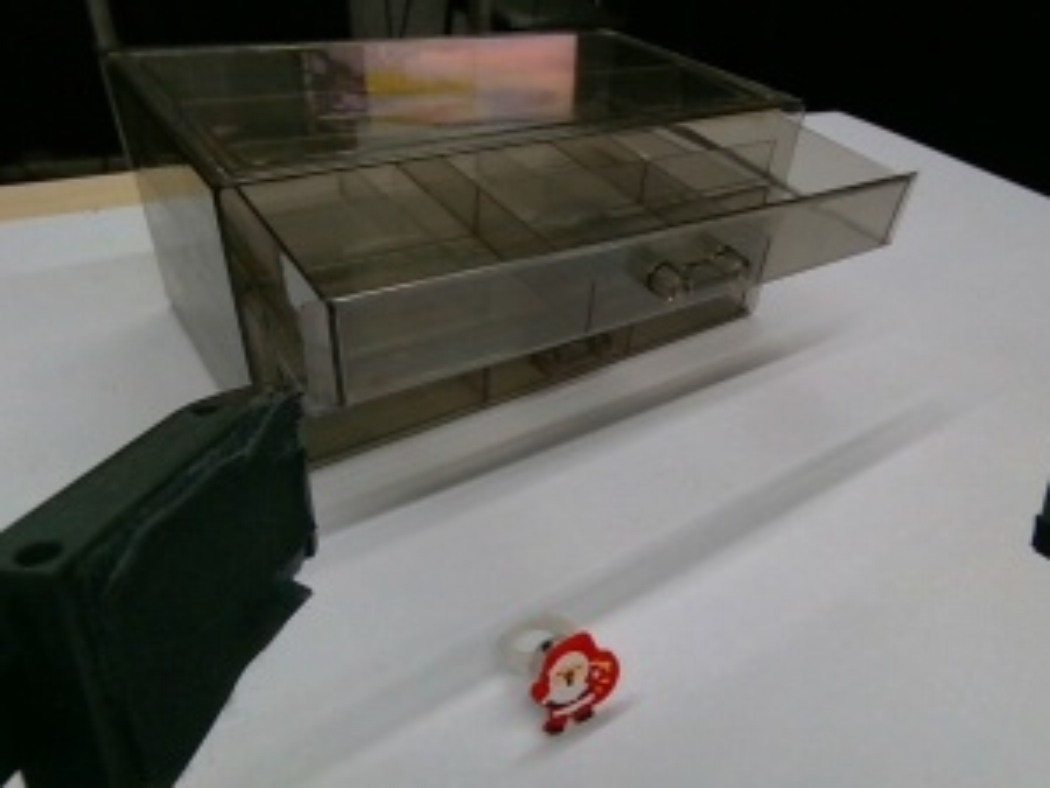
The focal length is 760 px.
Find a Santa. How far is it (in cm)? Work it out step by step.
Location: (575, 670)
Edges: (530, 696), (613, 659)
Apparent size = √((613 − 530)² + (696 − 659)²) = 91 px
Actual size ≈ 2.3 cm
Depth = focal length × actual size / apparent size = 760 × 2.3 / 91 = 19.2 cm
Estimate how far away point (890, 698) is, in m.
0.215
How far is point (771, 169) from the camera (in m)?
0.324
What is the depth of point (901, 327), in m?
0.389
